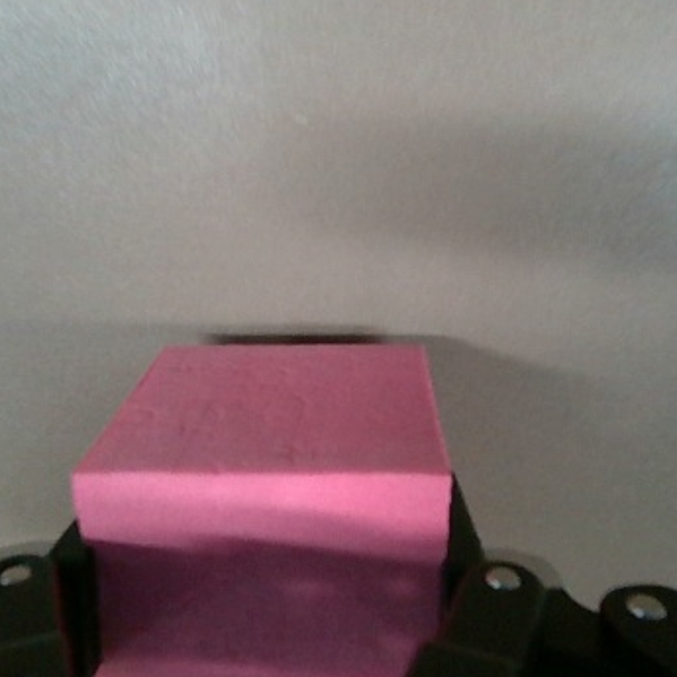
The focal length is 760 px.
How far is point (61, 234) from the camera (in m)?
0.194
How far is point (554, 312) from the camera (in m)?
0.190
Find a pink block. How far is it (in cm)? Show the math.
Pixel: (265, 487)
Edge pixels: (81, 524), (446, 524)
Apparent size = 446 - 81 = 365 px
Real size: about 6.0 cm
Distance = focal length * real size / apparent size = 760 * 6.0 / 365 = 12.5 cm
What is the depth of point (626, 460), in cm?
19.6
